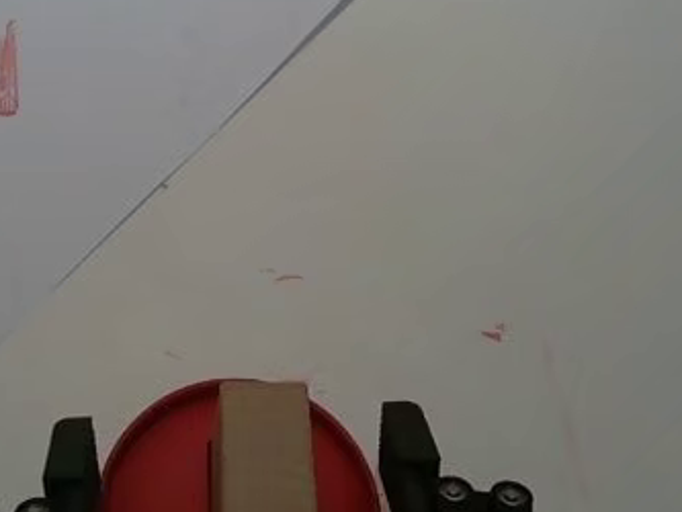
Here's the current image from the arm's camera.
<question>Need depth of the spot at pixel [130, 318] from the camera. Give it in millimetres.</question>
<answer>217</answer>
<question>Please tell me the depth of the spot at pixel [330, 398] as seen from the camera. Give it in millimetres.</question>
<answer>214</answer>
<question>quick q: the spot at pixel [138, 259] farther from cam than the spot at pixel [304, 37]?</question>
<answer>Nope</answer>
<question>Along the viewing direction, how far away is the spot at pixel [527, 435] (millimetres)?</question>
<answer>219</answer>
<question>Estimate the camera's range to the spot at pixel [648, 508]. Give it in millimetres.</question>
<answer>214</answer>
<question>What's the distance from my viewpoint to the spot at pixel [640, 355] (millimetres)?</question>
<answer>241</answer>
